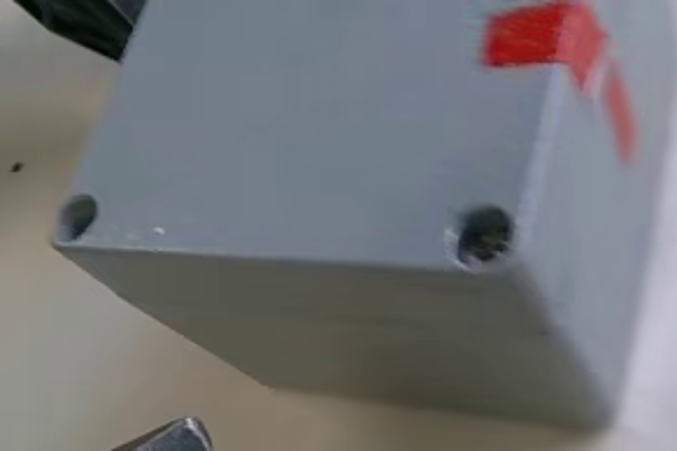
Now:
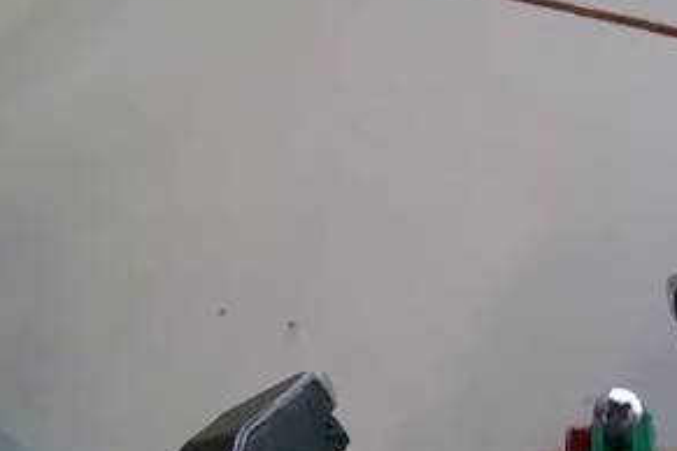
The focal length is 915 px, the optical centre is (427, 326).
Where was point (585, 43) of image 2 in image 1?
out of view
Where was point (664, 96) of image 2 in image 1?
out of view
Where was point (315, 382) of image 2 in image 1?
on the gripper
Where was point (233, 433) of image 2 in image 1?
on the gripper
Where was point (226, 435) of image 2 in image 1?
on the gripper
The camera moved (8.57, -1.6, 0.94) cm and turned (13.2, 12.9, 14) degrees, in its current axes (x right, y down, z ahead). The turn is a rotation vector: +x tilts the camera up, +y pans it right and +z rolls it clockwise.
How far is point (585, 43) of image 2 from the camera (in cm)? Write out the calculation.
Match in image 1: out of view, so can't triangulate
Estimated depth ≈ 19.5 cm
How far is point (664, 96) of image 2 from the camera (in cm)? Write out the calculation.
Match in image 1: out of view, so can't triangulate
Estimated depth ≈ 18.1 cm
